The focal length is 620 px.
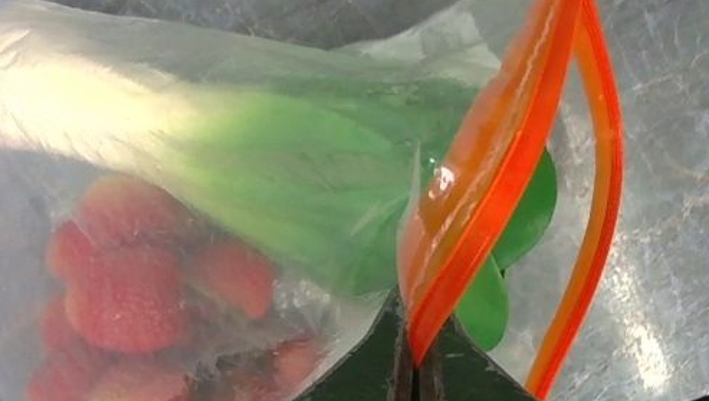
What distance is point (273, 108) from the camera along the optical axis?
11.35 inches

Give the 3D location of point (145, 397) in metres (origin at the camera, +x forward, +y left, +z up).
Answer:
(0.291, 0.094, -0.090)

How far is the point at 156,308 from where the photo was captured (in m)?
0.292

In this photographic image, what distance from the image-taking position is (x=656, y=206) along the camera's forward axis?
11.14 inches

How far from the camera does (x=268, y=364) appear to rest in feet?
0.949

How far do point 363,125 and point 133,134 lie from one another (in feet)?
0.340

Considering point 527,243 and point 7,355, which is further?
point 7,355

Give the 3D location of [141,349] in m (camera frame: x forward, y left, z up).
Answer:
(0.292, 0.096, -0.068)

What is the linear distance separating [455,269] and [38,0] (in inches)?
10.49

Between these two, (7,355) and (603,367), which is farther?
(7,355)

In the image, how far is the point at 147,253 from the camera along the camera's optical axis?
293 millimetres

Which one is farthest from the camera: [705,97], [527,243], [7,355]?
[7,355]

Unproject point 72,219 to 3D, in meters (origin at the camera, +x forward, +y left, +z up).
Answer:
(0.300, 0.128, -0.009)

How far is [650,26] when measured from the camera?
0.899ft

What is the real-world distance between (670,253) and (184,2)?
25.6cm

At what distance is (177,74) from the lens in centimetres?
29.4

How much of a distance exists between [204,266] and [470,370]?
21.6 cm

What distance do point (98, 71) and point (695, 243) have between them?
0.948 feet

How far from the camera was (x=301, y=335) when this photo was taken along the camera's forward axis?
0.288m

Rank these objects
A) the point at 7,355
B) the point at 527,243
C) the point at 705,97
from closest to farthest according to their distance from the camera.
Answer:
the point at 527,243 < the point at 705,97 < the point at 7,355

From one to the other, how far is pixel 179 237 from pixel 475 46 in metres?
0.161

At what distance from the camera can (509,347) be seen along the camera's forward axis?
29.6cm
